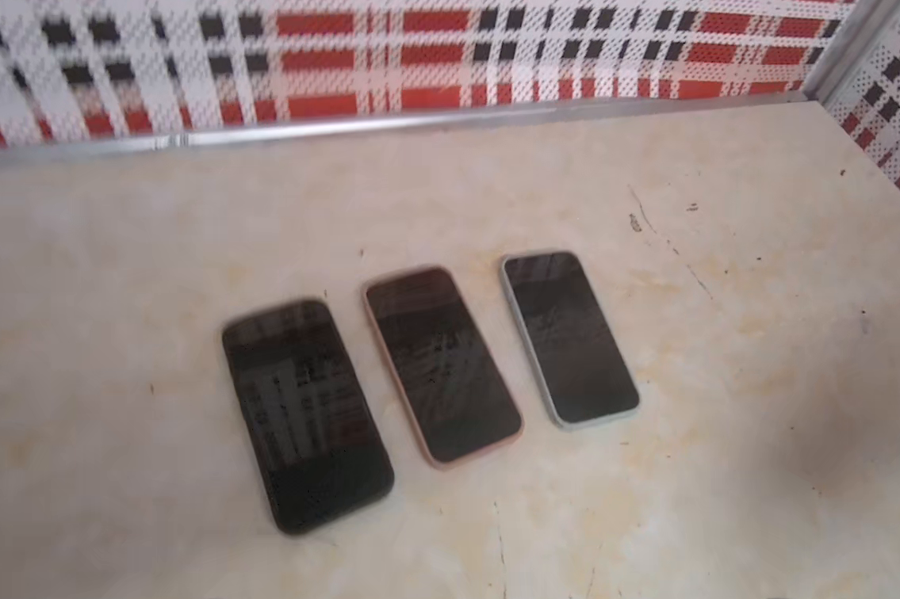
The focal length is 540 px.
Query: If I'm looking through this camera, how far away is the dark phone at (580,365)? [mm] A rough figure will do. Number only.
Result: 411
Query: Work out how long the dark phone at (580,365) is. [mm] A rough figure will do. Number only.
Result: 142
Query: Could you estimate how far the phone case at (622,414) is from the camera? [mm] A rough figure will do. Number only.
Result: 400
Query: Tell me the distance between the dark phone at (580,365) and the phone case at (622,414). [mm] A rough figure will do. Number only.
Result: 46
